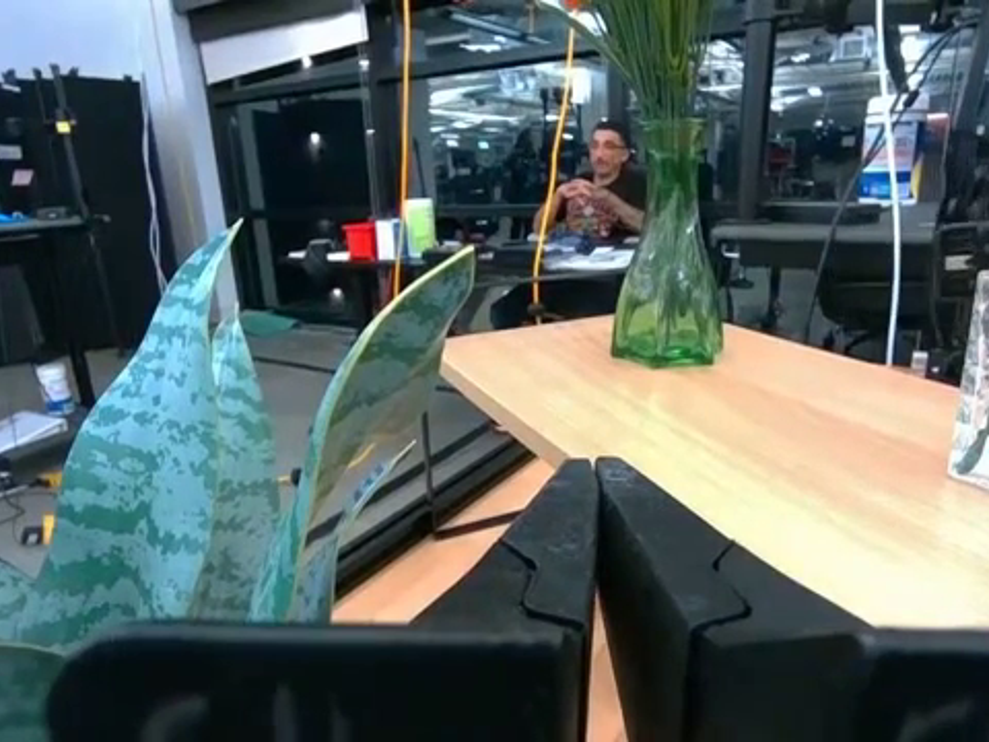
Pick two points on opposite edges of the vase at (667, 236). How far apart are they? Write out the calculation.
Actual size ≈ 12.8 cm
Edges: (667, 120), (667, 365)
Apparent size = 365 - 120 = 245 px
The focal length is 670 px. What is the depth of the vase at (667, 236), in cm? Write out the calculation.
Distance from the camera = focal length × actual size / apparent size = 670 × 12.8 / 245 = 35.0 cm
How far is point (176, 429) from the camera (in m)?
0.15
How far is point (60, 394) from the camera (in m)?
2.85
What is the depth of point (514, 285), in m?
2.28
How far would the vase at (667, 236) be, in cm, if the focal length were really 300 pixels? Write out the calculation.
Distance from the camera = focal length × actual size / apparent size = 300 × 12.8 / 245 = 15.7 cm
